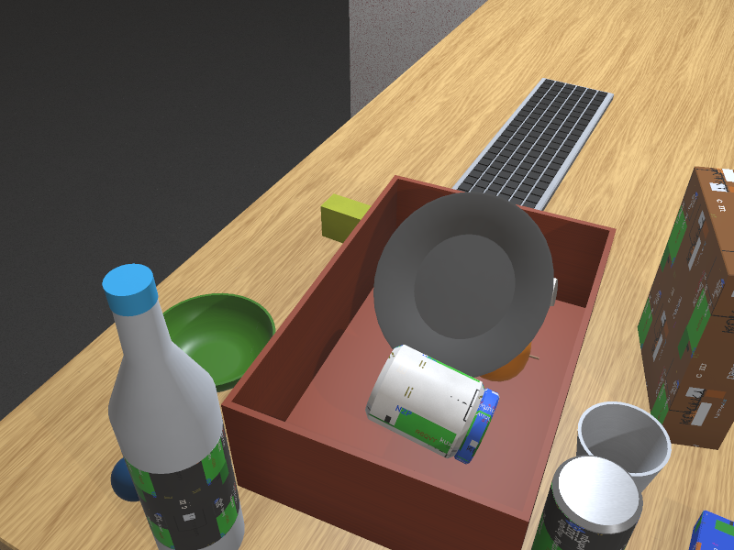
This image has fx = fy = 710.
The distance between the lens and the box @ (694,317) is 63 cm.
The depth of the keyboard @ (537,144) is 111 cm.
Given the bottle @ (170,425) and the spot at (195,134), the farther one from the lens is the spot at (195,134).
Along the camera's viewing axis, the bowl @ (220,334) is 81 cm out.
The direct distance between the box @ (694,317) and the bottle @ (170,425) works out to 46 cm.
